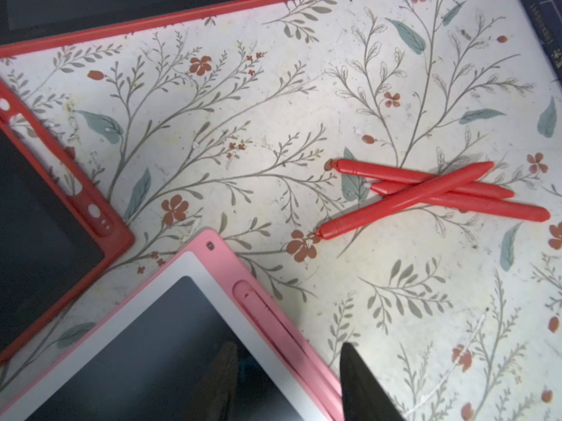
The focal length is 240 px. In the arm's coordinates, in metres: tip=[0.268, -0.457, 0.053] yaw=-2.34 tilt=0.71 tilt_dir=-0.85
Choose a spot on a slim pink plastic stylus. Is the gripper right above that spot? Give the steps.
Slim pink plastic stylus: pixel (273, 323)
Going straight down, the gripper lands at: (281, 336)
Offset right in the image: about -0.003 m
Offset up in the image: about 0.005 m
Image right, in the arm's axes = (cos(yaw), sin(yaw)) = (cos(-2.34), sin(-2.34)) = (-0.696, -0.718)
Image up, in the arm's axes = (-sin(yaw), cos(yaw)) = (0.718, -0.696)
Move = offset right * image right + offset up * image up = -0.003 * (-0.696, -0.718) + 0.005 * (0.718, -0.696) = (0.006, -0.001) m
New position = tip + move = (0.268, -0.457) + (0.006, -0.001) = (0.274, -0.458) m
Length of the move = sqrt(0.006^2 + (-0.001)^2) = 0.006 m
Lined up (within 0.02 m)? 0.006 < 0.02, so yes
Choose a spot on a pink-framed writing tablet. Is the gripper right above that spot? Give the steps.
Pink-framed writing tablet: pixel (200, 244)
Going straight down, the gripper lands at: (281, 336)
Offset right in the image: about -0.044 m
Offset up in the image: about 0.044 m
Image right, in the arm's axes = (cos(yaw), sin(yaw)) = (cos(-2.34), sin(-2.34)) = (-0.696, -0.718)
Image up, in the arm's axes = (-sin(yaw), cos(yaw)) = (0.718, -0.696)
Move = offset right * image right + offset up * image up = -0.044 * (-0.696, -0.718) + 0.044 * (0.718, -0.696) = (0.062, 0.001) m
New position = tip + move = (0.268, -0.457) + (0.062, 0.001) = (0.330, -0.456) m
Length of the move = sqrt(0.062^2 + 0.001^2) = 0.062 m
Lined up (within 0.02 m)? 0.062 >= 0.02, so no
